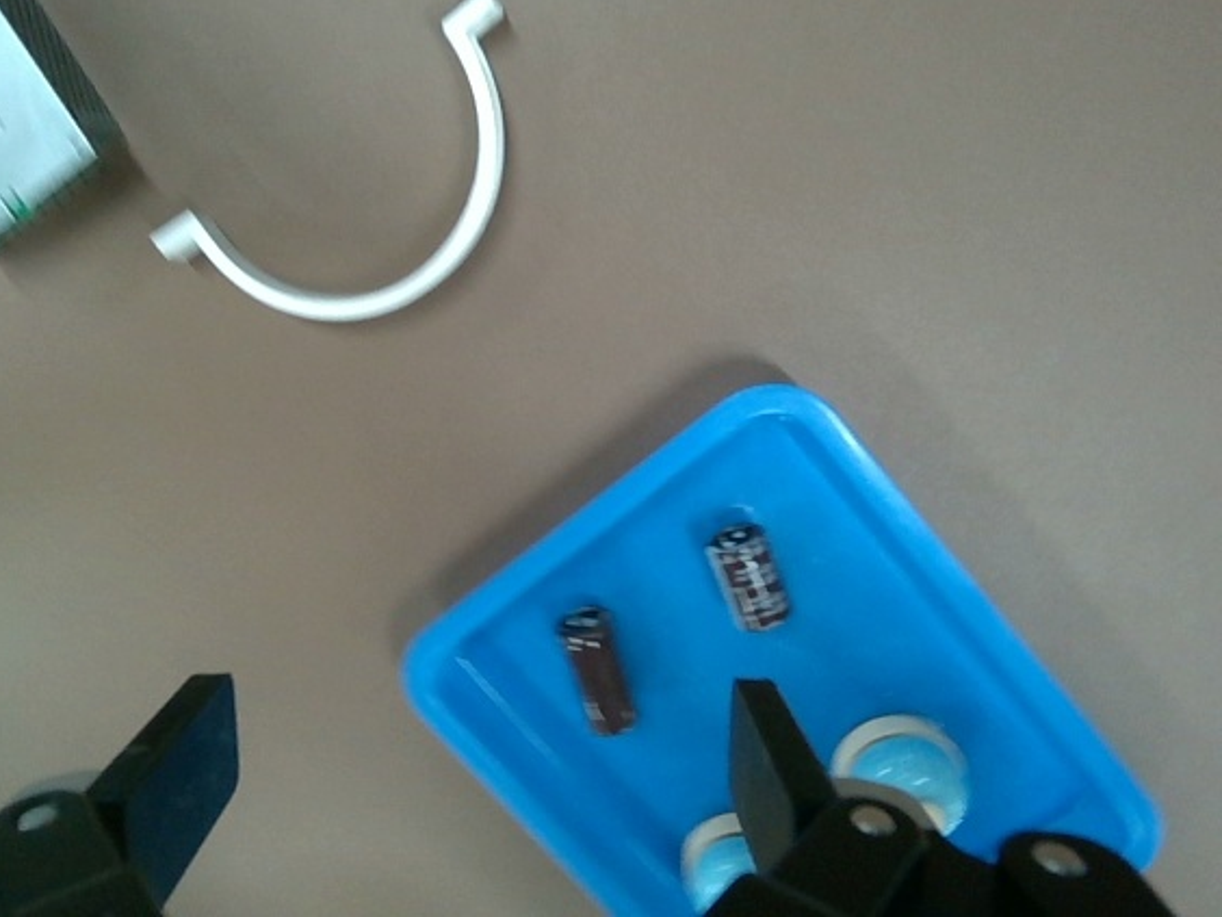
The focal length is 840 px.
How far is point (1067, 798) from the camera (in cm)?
44.6
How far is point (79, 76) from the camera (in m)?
0.405
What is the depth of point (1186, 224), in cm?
37.8
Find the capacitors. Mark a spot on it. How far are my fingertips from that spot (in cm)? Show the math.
Where the fingertips would meet: at (482, 723), depth ≈ 16.4 cm
Capacitors: at (596, 668), depth ≈ 42.9 cm
Forward = object depth - fingertip depth = 42.9 - 16.4 = 26.5 cm
Right of the fingertips ≈ 4.2 cm
Down from the fingertips ≈ 7.2 cm
Straight-line distance = sqrt(forward^2 + right^2 + down^2) = sqrt(26.5^2 + 4.2^2 + 7.2^2) = 27.8 cm
